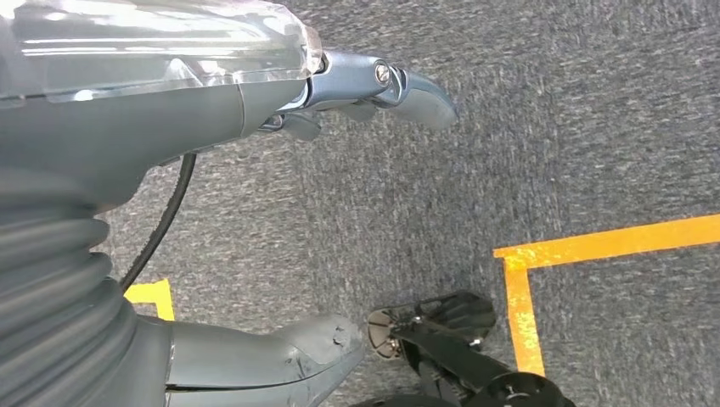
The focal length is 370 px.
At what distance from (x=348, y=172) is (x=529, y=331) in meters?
0.399

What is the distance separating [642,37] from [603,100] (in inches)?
4.07

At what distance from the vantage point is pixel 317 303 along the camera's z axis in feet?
2.210

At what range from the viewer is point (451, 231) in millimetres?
617

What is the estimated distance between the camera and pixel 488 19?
590 mm

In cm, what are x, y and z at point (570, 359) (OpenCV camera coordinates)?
(33.6, 24.5, 58.0)

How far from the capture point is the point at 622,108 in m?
0.553

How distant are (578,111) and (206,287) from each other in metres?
0.729

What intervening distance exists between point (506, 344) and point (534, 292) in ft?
0.324

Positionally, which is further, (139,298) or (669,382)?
(139,298)

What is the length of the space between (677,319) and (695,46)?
403mm

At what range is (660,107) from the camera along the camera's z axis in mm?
542

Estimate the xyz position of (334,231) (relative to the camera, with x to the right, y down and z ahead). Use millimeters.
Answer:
(-45, 46, 662)

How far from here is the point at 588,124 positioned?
56.4 cm

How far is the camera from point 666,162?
543 mm

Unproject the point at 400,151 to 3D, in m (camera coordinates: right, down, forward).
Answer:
(0.069, -0.094, 0.631)

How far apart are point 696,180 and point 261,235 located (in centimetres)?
70.5

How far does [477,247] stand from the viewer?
1.996ft

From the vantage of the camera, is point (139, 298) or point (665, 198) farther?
point (139, 298)

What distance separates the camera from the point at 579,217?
22.53 inches
